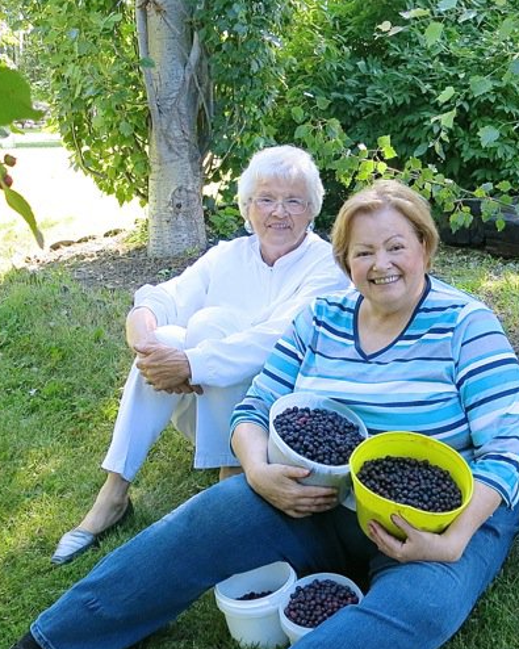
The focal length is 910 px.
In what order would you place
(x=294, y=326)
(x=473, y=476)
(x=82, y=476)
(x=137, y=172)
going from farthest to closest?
1. (x=137, y=172)
2. (x=82, y=476)
3. (x=294, y=326)
4. (x=473, y=476)

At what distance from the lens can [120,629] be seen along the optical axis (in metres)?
2.28

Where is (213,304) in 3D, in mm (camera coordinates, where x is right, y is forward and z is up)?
(-154, 3075, 70)

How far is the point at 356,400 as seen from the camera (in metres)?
2.36

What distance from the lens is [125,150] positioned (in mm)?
5517

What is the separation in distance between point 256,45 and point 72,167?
1.59m

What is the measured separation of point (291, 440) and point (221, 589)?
0.47 m

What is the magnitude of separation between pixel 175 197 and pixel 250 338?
2770mm

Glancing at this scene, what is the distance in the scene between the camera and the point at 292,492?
221 centimetres

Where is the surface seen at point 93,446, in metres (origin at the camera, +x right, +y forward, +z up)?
(-0.63, 3.52, -0.46)

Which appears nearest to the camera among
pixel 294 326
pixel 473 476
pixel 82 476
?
pixel 473 476

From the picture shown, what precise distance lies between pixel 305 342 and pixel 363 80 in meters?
3.80

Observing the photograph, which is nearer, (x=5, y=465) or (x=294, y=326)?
(x=294, y=326)

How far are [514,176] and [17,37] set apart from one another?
3.37 meters

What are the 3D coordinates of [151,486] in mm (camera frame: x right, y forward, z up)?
(-374, 3197, -566)

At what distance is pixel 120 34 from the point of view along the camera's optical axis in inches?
206

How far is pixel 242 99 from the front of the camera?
521cm

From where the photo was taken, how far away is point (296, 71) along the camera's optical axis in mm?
5898

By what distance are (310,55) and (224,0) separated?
1139 mm

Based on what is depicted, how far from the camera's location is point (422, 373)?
89.8 inches

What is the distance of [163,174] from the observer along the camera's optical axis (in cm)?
531
